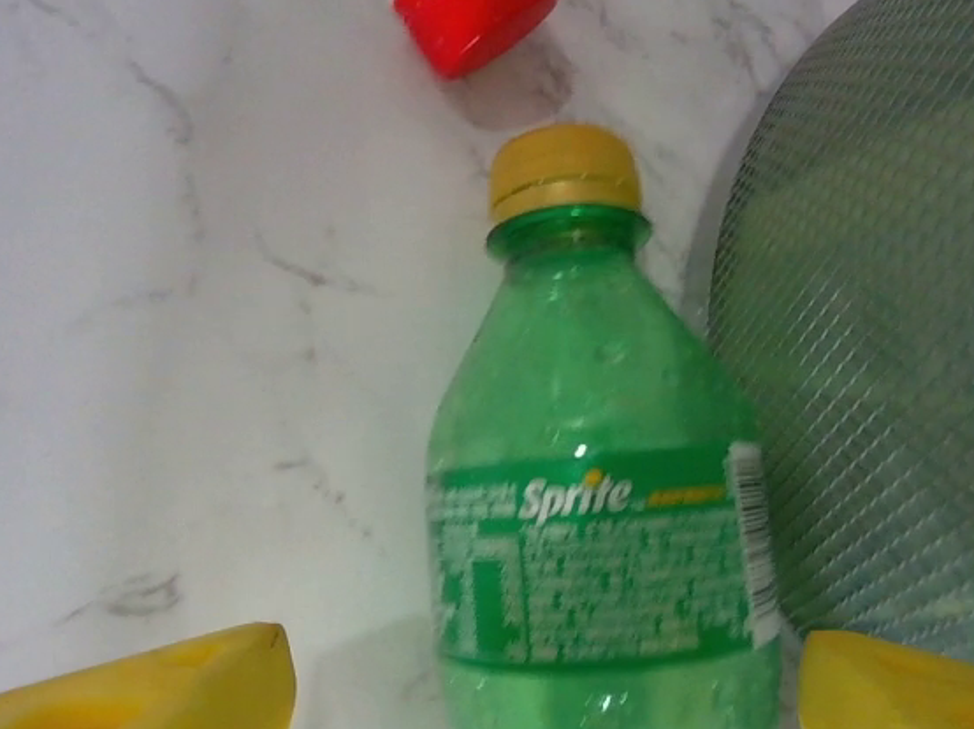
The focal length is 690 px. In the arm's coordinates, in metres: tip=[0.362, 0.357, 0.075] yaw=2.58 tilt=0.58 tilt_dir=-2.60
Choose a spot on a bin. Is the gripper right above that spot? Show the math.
Bin: at (939, 322)
Where the gripper would land: (535, 652)
Offset right in the image ≈ 0.053 m
Offset up in the image ≈ 0.047 m
Image right, in the arm's axes = (cos(yaw), sin(yaw)) = (cos(2.58), sin(2.58)) = (-0.846, 0.533)
Image up, in the arm's axes = (-sin(yaw), cos(yaw)) = (-0.533, -0.846)
Move = offset right · image right + offset up · image up = 0.053 · (-0.846, 0.533) + 0.047 · (-0.533, -0.846) = (-0.070, -0.012) m
New position = tip + move = (0.362, 0.357) + (-0.070, -0.012) = (0.292, 0.345) m
Distance to move = √((-0.070)² + (-0.012)²) = 0.071 m
Lined up (within 0.02 m)? 0.071 ≥ 0.02, so no
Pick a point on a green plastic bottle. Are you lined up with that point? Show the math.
Green plastic bottle: at (596, 552)
Where the gripper would land: (535, 652)
Offset right in the image ≈ 0.009 m
Offset up in the image ≈ 0.014 m
Image right, in the arm's axes = (cos(yaw), sin(yaw)) = (cos(2.58), sin(2.58)) = (-0.846, 0.533)
Image up, in the arm's axes = (-sin(yaw), cos(yaw)) = (-0.533, -0.846)
Move = offset right · image right + offset up · image up = 0.009 · (-0.846, 0.533) + 0.014 · (-0.533, -0.846) = (-0.015, -0.007) m
New position = tip + move = (0.362, 0.357) + (-0.015, -0.007) = (0.347, 0.350) m
Distance to move = √((-0.015)² + (-0.007)²) = 0.017 m
Lined up (within 0.02 m)? 0.017 < 0.02, so yes
